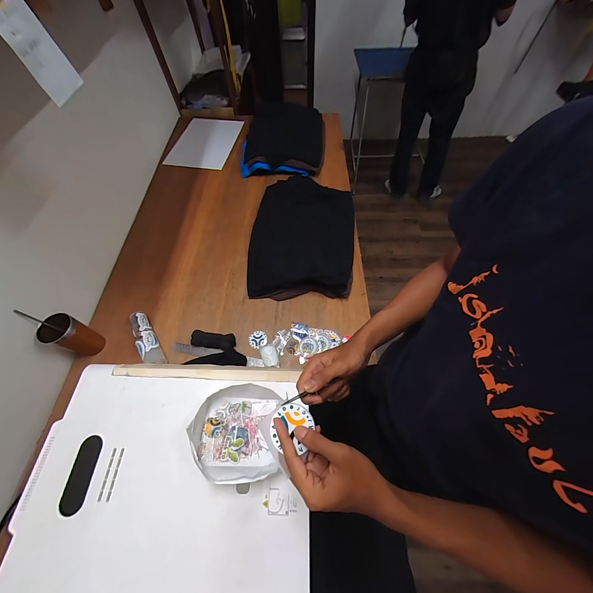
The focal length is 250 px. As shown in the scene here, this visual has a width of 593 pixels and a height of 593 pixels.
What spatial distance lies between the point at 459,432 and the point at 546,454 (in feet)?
0.291

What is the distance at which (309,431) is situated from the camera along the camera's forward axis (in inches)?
12.59

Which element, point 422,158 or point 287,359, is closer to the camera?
point 287,359

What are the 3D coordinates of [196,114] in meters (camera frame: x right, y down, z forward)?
(-0.541, -0.988, 1.371)

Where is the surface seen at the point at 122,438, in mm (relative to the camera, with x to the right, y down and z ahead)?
(-342, 280, 498)

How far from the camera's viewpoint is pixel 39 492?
1.503 ft

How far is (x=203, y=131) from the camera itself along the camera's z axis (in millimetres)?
1454

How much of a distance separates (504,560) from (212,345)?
695 mm

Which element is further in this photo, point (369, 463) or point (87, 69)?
point (87, 69)

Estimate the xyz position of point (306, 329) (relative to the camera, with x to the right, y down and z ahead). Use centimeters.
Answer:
(3.0, 10.2, 78.5)

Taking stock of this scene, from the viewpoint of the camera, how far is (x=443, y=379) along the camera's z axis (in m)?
0.329

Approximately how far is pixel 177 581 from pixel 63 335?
59.5 cm

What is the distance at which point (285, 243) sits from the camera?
0.919 meters

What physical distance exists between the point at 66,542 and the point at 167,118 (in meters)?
1.637

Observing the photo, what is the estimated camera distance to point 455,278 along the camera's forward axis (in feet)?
1.065

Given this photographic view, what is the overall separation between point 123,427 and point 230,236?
2.266 ft

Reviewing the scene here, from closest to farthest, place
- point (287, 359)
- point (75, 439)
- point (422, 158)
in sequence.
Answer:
point (75, 439), point (287, 359), point (422, 158)

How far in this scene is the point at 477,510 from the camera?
294mm

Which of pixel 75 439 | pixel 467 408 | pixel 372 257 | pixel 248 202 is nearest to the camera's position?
pixel 467 408

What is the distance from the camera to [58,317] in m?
0.660

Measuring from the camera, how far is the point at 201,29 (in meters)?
1.426

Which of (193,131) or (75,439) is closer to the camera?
(75,439)

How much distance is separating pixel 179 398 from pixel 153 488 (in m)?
0.154
